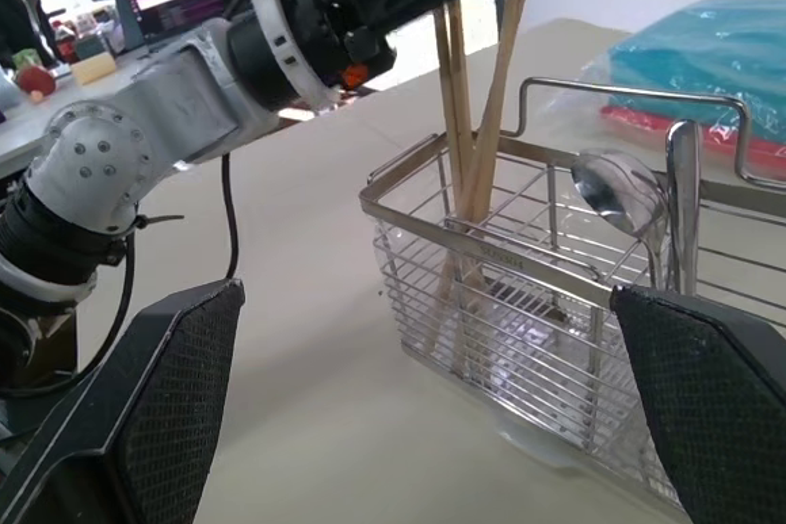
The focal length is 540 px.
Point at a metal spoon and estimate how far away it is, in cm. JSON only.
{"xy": [614, 182], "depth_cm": 20.8}
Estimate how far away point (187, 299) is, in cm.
8.3
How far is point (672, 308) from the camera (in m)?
0.084
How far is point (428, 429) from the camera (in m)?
0.327
